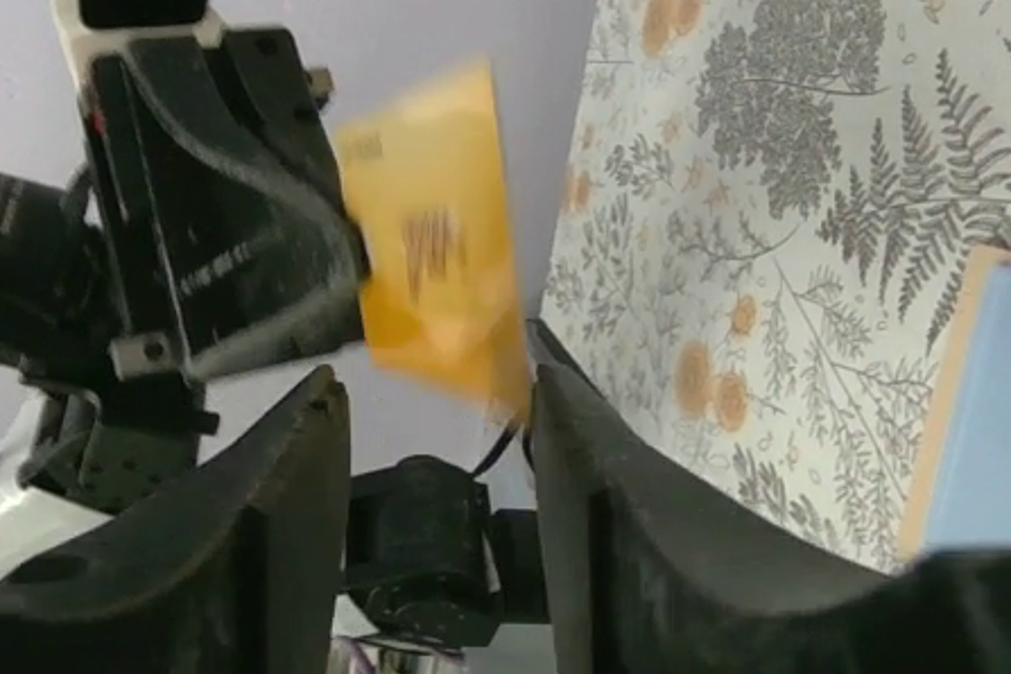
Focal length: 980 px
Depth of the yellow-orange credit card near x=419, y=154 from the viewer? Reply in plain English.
Looking through the camera, the yellow-orange credit card near x=419, y=154 is about 200 millimetres away.

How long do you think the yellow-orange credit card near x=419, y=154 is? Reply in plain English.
Judging from the image, the yellow-orange credit card near x=419, y=154 is about 61 millimetres long.

